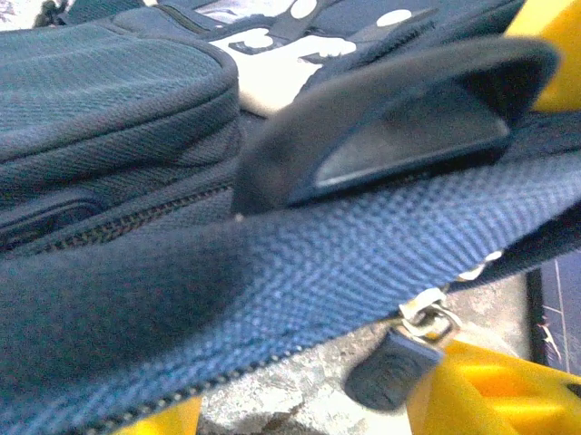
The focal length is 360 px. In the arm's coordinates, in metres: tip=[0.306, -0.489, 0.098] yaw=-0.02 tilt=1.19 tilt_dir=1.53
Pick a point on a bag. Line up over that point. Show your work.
Bag: at (293, 242)
Where the gripper would land: (300, 351)
Error right in the image ≈ -0.004 m
Error up in the image ≈ -0.004 m
Image right, in the arm's axes = (cos(yaw), sin(yaw)) = (cos(-0.02), sin(-0.02)) = (1.000, -0.020)
Image up, in the arm's axes = (-sin(yaw), cos(yaw)) = (0.020, 1.000)
Move = error right · image right + error up · image up = -0.004 · (1.000, -0.020) + (-0.004) · (0.020, 1.000) = (-0.004, -0.004) m
Target = tip + move = (0.306, -0.489) + (-0.004, -0.004) = (0.302, -0.493) m
Distance to move = √((-0.004)² + (-0.004)²) = 0.006 m
Already lined up (within 0.02 m)? 0.006 < 0.02, so yes
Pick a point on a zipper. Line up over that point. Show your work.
Zipper: at (410, 321)
Where the gripper would land: (300, 351)
Error right in the image ≈ 0.023 m
Error up in the image ≈ -0.002 m
Image right, in the arm's axes = (cos(yaw), sin(yaw)) = (cos(-0.02), sin(-0.02)) = (1.000, -0.020)
Image up, in the arm's axes = (-sin(yaw), cos(yaw)) = (0.020, 1.000)
Move = error right · image right + error up · image up = 0.023 · (1.000, -0.020) + (-0.002) · (0.020, 1.000) = (0.023, -0.002) m
Target = tip + move = (0.306, -0.489) + (0.023, -0.002) = (0.329, -0.491) m
Distance to move = √(0.023² + (-0.002)²) = 0.023 m
Already lined up (within 0.02 m)? 0.023 ≥ 0.02, so no
